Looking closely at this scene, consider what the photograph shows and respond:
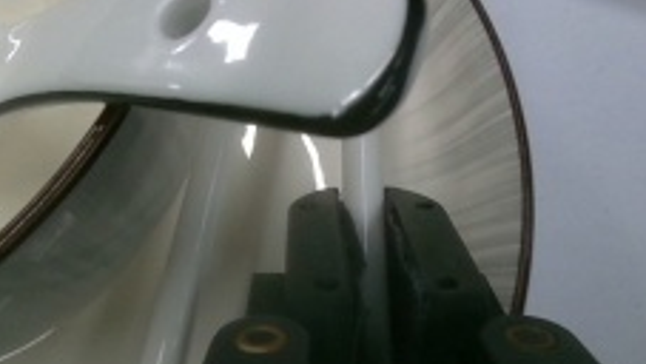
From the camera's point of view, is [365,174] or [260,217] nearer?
[365,174]

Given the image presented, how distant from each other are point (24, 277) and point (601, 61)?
0.138m

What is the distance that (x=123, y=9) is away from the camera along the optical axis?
0.204 ft

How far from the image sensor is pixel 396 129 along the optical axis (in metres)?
0.130

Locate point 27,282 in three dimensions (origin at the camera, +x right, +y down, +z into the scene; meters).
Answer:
(-0.033, 0.011, 0.066)

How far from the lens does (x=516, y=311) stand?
91mm

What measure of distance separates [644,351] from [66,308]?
112 millimetres

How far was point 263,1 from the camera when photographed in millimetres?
55

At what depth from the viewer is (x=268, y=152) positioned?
13.3 cm

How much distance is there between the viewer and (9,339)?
0.075 meters

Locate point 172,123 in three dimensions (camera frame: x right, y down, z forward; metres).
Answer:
(-0.019, -0.007, 0.076)

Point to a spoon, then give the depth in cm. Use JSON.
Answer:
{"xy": [129, 52], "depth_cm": 5.9}

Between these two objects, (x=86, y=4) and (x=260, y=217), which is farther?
(x=260, y=217)

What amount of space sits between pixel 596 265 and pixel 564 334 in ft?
0.233

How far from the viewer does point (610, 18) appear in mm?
157

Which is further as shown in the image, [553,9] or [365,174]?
[553,9]

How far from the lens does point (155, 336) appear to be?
0.346ft
